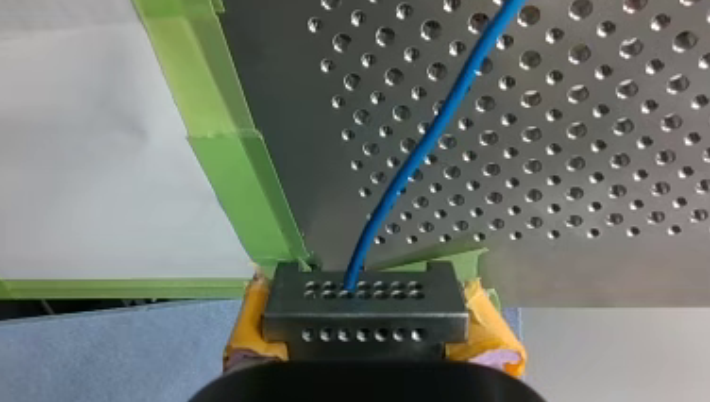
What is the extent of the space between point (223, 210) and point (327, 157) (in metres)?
0.087

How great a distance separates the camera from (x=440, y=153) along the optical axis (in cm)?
29.7

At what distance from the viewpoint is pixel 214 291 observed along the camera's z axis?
0.428m

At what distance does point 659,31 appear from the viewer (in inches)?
9.31

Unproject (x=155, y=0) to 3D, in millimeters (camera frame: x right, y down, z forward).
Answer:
(-92, -92, 267)

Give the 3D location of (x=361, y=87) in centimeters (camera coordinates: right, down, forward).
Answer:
(0.3, -5.5, 27.8)

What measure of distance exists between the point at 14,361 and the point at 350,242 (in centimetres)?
33.3

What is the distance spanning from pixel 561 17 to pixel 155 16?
18.3cm

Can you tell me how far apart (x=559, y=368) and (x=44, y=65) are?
0.522 m

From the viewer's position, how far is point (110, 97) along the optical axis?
0.313 meters

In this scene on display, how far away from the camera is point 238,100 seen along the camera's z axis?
297 mm

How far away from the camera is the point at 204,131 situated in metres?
0.315

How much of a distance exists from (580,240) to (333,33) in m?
0.181

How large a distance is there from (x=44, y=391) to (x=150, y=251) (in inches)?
7.98

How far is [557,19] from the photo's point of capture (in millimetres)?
240

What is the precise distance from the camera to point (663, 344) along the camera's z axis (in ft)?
1.726

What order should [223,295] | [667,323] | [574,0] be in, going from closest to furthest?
[574,0], [223,295], [667,323]

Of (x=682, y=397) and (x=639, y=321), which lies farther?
(x=682, y=397)

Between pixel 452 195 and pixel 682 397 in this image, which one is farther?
pixel 682 397

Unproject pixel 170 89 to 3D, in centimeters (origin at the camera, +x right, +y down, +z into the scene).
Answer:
(-9.6, -5.8, 30.1)

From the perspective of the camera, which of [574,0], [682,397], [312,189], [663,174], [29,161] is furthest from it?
[682,397]

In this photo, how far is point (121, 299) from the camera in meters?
0.456

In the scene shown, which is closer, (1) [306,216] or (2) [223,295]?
(1) [306,216]
